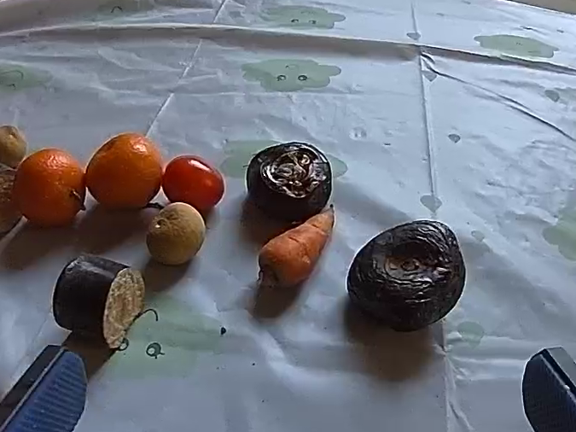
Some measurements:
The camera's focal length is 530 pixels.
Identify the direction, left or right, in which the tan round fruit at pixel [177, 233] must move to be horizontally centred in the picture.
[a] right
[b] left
a
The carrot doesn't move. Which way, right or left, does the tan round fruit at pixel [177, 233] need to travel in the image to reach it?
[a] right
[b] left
a
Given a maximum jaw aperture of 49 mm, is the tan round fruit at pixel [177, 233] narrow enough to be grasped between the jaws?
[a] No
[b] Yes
b
